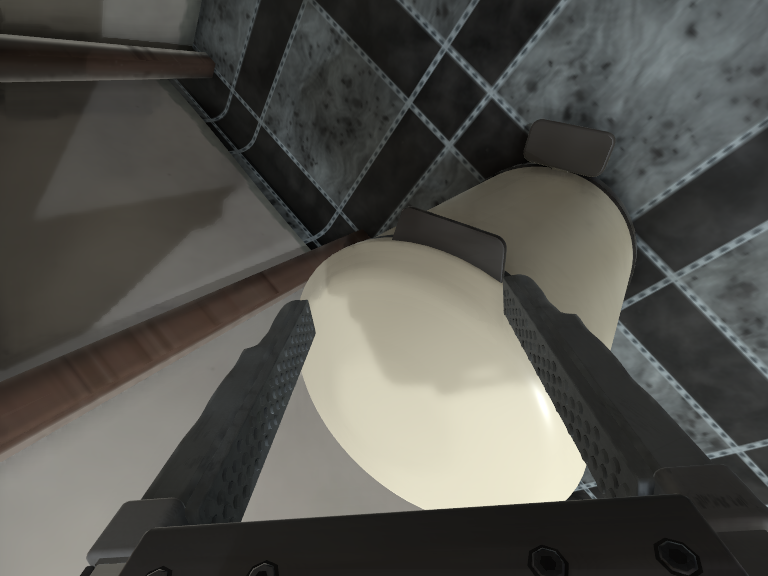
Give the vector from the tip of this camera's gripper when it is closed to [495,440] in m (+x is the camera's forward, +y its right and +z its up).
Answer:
(0.080, 0.061, -0.088)

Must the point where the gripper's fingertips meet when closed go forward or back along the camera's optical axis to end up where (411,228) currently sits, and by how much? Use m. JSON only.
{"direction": "forward", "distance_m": 0.084}

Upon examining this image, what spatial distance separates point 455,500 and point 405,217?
0.211 metres

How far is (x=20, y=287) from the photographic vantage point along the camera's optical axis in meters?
0.474

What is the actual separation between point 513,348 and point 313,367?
173 mm

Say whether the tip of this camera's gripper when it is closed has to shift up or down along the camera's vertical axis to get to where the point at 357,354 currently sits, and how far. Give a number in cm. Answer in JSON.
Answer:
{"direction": "down", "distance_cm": 4.0}

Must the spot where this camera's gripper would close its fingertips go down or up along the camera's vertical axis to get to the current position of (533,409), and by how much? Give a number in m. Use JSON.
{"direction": "down", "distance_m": 0.063}

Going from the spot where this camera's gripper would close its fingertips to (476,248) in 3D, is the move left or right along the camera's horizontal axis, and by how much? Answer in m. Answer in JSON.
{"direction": "right", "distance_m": 0.045}

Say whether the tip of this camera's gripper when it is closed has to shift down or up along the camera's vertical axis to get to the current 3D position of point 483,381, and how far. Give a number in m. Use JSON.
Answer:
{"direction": "down", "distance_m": 0.049}

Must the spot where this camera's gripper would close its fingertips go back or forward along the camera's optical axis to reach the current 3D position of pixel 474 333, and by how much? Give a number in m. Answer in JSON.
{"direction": "forward", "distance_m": 0.065}

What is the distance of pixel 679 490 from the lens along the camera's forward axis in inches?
2.54

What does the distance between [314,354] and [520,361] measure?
0.548 ft

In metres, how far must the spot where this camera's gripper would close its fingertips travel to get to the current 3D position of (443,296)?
0.075

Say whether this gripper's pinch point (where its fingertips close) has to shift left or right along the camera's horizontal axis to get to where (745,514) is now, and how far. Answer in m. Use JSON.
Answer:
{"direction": "right", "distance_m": 0.045}

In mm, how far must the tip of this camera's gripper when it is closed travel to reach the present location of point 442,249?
87

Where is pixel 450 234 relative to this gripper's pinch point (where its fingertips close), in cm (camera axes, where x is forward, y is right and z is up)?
(7.0, 3.1, 4.0)

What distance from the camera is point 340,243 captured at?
2.239 feet

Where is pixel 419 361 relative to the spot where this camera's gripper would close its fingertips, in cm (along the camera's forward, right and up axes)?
(8.5, 1.4, -3.9)

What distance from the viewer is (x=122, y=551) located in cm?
6.7

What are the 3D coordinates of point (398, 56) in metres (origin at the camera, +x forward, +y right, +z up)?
(0.575, 0.021, 0.337)
